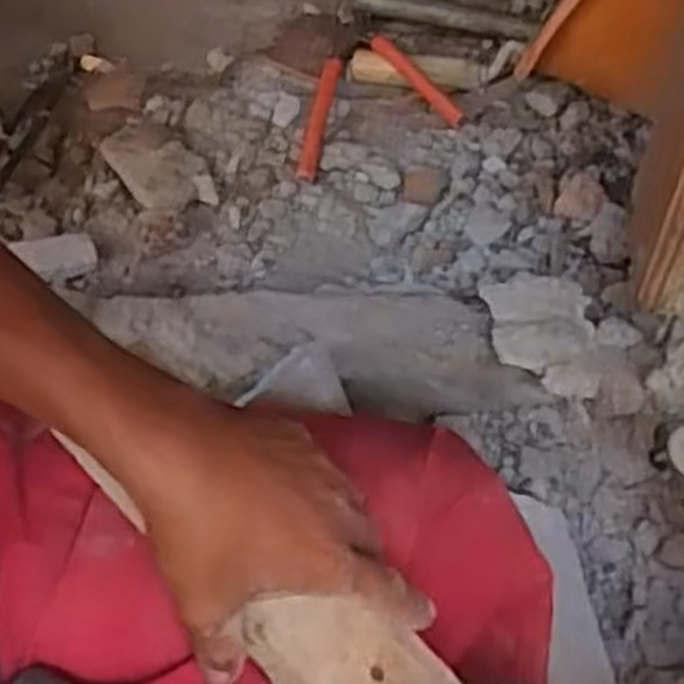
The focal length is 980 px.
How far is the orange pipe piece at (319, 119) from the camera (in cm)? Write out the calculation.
Edges: (333, 57), (303, 181)
Actual span ≈ 12.0 cm
Span in pixels = √((333 − 303)² + (181 − 57)²) = 128 px
Depth = focal length × actual span / span in pixels = 980 × 12.0 / 128 = 91.9 cm
